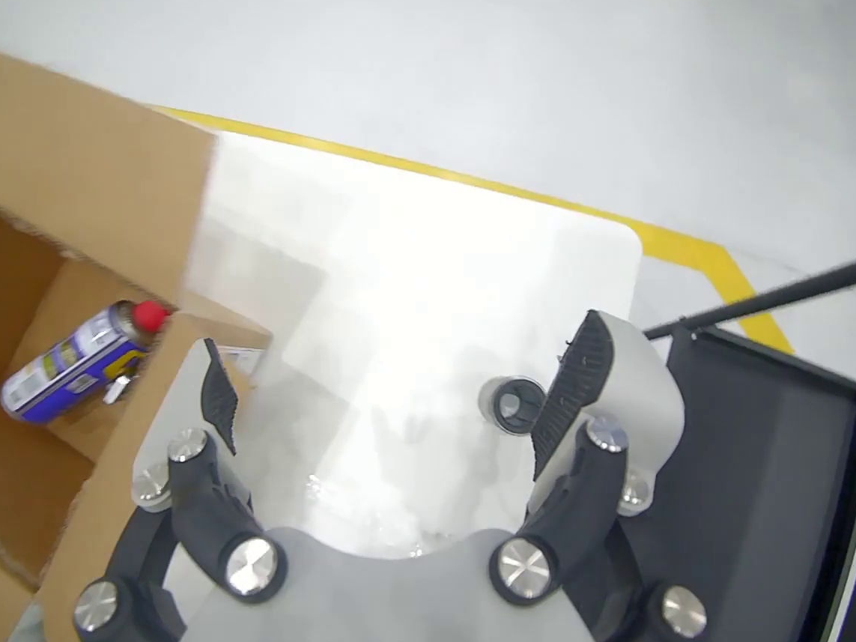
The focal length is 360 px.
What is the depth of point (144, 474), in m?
0.079
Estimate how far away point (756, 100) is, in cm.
107.5
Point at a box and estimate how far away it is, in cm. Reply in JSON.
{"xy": [71, 192], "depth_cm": 24.8}
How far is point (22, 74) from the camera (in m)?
0.242
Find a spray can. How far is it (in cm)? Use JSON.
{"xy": [107, 346], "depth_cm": 34.7}
